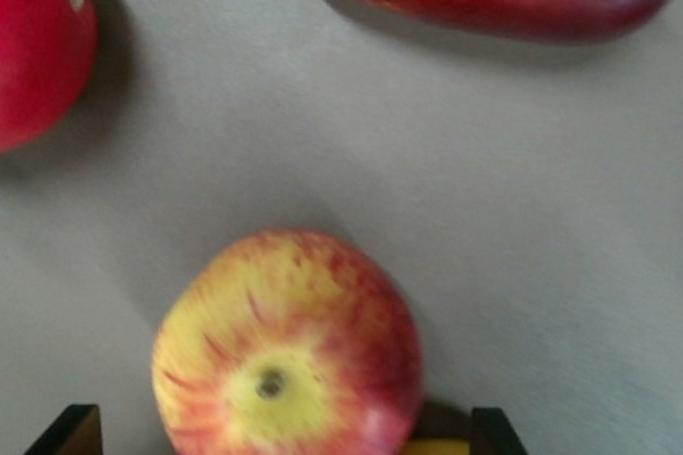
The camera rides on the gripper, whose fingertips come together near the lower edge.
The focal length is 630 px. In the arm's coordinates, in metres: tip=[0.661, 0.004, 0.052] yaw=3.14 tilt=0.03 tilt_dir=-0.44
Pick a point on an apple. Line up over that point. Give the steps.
Apple: at (285, 357)
Spot straight below the gripper: (286, 448)
Gap right in the image ≈ 0.002 m
Gap up in the image ≈ 0.027 m
Image right, in the arm's axes = (cos(yaw), sin(yaw)) = (cos(3.14), sin(3.14)) = (-1.000, 0.002)
Image up, in the arm's axes = (-sin(yaw), cos(yaw)) = (-0.002, -1.000)
Move = gap right · image right + gap up · image up = 0.002 · (-1.000, 0.002) + 0.027 · (-0.002, -1.000) = (-0.002, -0.027) m
Goal = tip + move = (0.661, 0.004) + (-0.002, -0.027) = (0.659, -0.023) m
Length of the move = √((-0.002)² + (-0.027)²) = 0.027 m
Lined up before moving (within 0.02 m)? 0.027 ≥ 0.02, so no
